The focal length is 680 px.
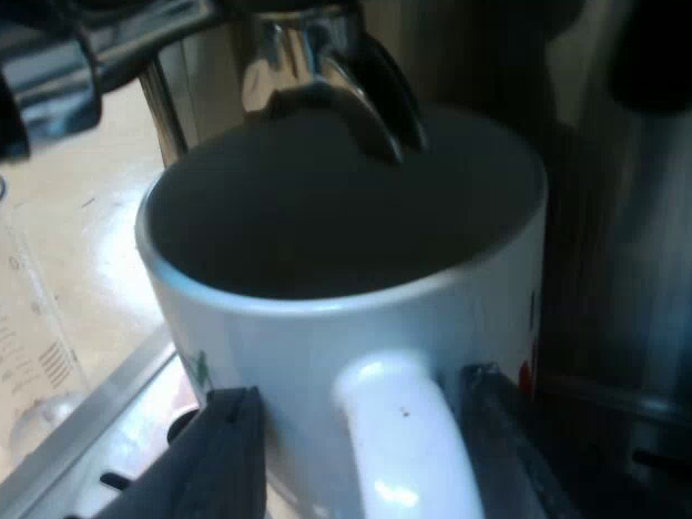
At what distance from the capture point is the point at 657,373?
188 mm

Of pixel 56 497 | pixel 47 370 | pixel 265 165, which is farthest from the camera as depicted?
pixel 47 370

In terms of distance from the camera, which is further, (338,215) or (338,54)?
(338,215)

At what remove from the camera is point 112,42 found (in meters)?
0.096

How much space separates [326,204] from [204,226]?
0.037m

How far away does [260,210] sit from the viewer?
0.177 meters

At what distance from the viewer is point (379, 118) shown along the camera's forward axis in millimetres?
127

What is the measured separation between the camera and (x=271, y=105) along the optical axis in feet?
0.471

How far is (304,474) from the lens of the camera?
13.1 cm

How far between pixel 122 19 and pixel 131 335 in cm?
26.8

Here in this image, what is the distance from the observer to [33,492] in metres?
0.201

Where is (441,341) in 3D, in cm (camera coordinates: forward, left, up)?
(12.1, -1.7, -1.5)

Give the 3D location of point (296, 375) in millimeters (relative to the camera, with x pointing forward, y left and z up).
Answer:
(117, 9, -20)

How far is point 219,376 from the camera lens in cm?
12.7

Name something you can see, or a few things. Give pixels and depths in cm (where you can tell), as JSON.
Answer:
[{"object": "holder", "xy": [315, 72], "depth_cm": 12.7}, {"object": "measuring glass", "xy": [27, 327]}, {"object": "drip tray", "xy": [93, 438], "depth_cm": 21.7}]

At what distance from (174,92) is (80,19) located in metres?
0.112

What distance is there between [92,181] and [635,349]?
0.406m

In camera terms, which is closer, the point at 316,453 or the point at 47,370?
the point at 316,453
